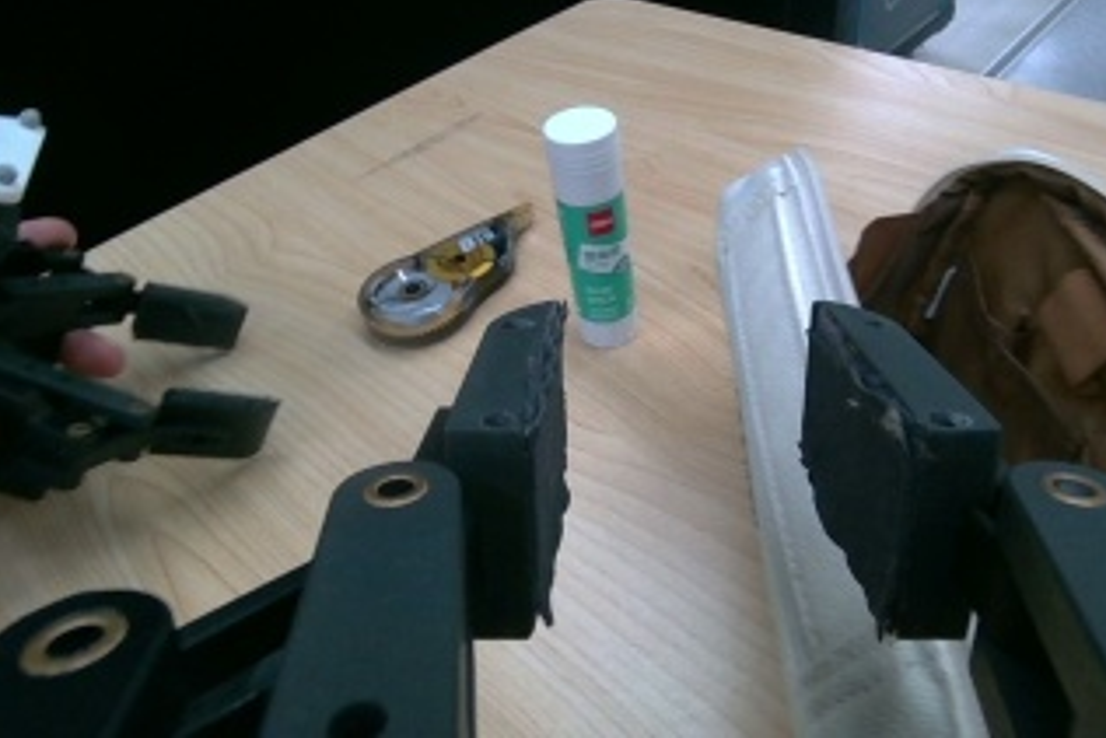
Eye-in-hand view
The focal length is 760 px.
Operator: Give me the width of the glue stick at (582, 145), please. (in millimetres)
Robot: 24 mm.
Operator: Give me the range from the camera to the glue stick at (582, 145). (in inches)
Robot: 10 in.
